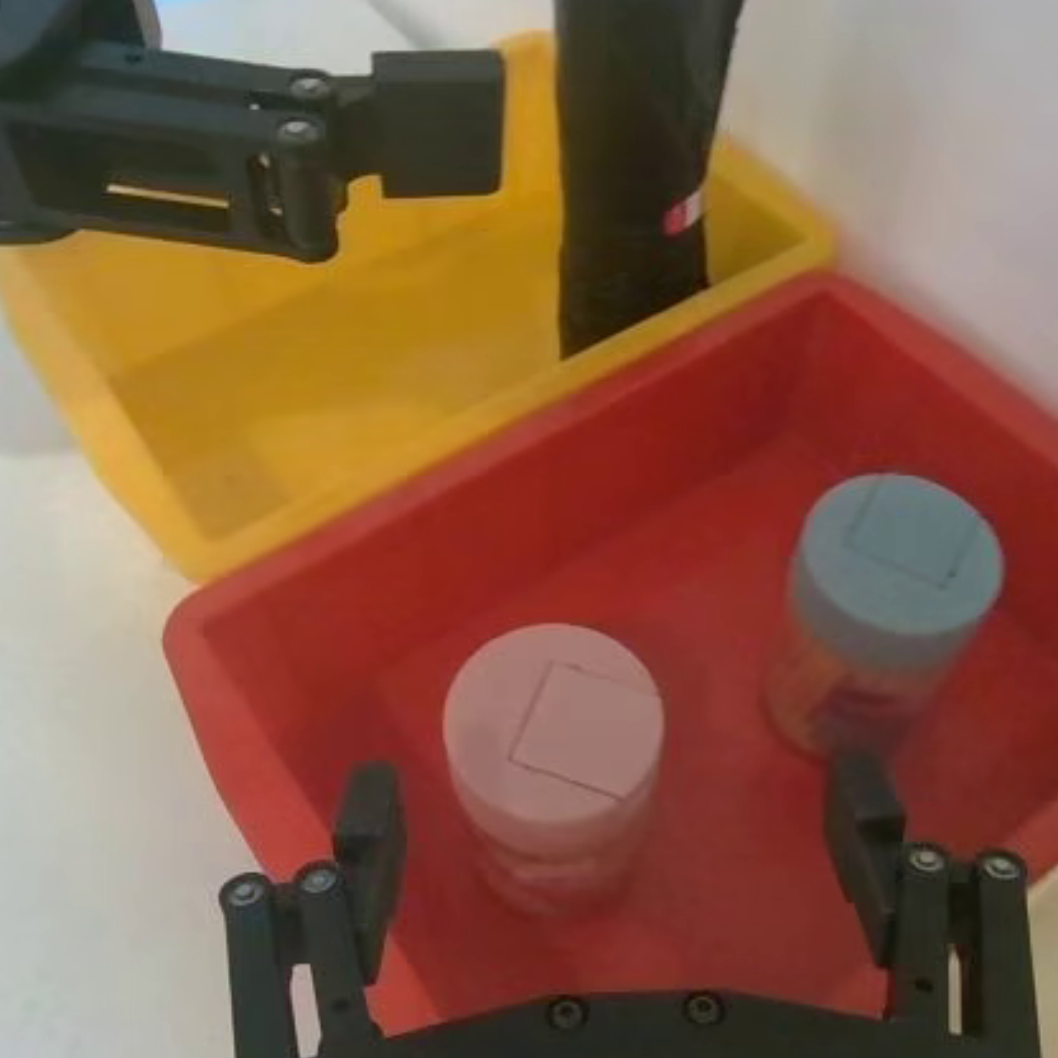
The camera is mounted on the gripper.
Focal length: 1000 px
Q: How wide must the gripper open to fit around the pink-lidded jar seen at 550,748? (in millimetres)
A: About 46 mm.
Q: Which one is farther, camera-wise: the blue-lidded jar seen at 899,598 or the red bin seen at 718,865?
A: The red bin is farther.
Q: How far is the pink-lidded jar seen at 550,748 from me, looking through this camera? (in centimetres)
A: The camera is 21.6 cm from the pink-lidded jar seen at 550,748.
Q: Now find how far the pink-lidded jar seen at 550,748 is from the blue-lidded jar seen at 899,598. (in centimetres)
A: 9.0 cm
